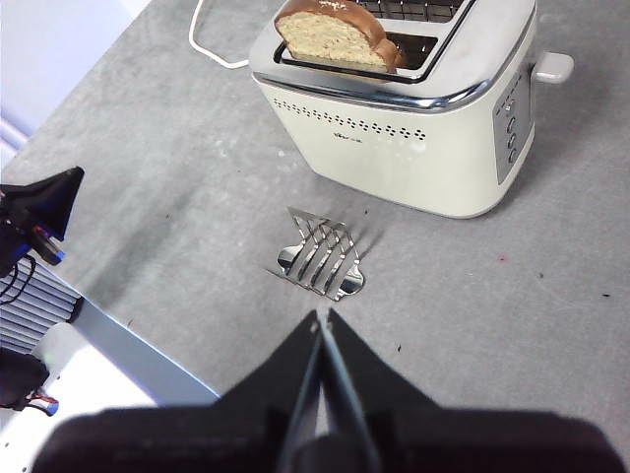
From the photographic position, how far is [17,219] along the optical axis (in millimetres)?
464

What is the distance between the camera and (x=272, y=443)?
0.204 feet

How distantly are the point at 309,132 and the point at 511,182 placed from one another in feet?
0.69

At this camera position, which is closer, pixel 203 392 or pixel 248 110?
pixel 203 392

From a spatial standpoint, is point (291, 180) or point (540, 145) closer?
point (540, 145)

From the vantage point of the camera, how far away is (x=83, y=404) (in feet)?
1.80

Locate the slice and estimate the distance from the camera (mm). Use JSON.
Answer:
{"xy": [335, 36], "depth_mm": 361}

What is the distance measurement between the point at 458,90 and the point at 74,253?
60.9cm

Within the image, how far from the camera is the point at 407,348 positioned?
0.43 metres

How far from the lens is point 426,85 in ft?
1.09

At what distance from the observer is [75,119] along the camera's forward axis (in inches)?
34.32

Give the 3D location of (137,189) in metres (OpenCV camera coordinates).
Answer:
(-0.291, -0.071, 0.698)

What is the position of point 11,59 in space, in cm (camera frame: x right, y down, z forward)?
(-90.0, -50.7, 127.8)

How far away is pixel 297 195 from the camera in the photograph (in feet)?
1.88

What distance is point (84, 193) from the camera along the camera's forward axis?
29.24 inches

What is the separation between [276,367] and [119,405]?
519mm

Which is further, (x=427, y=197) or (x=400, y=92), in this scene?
(x=427, y=197)

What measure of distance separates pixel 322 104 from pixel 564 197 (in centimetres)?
25.9
